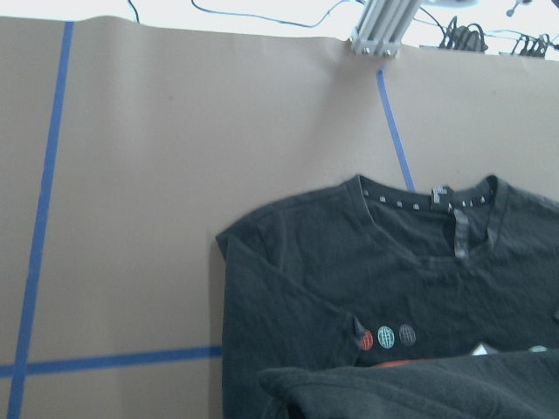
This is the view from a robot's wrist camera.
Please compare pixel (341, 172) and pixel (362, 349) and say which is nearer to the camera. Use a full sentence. Of the two, pixel (341, 172) and pixel (362, 349), the one nearest the camera is pixel (362, 349).
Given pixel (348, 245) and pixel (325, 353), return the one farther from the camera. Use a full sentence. As for pixel (348, 245) and pixel (325, 353), the farther away is pixel (348, 245).
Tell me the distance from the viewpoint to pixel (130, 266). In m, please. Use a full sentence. The estimated depth of pixel (130, 266) from the camera is 0.383 metres.
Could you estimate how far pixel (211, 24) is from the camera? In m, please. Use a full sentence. Relative to the camera, pixel (211, 24) sits at a depth of 0.697 metres.
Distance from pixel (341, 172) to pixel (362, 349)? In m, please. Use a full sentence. A string stretched from pixel (362, 349) to pixel (341, 172) would measure 0.201 metres.
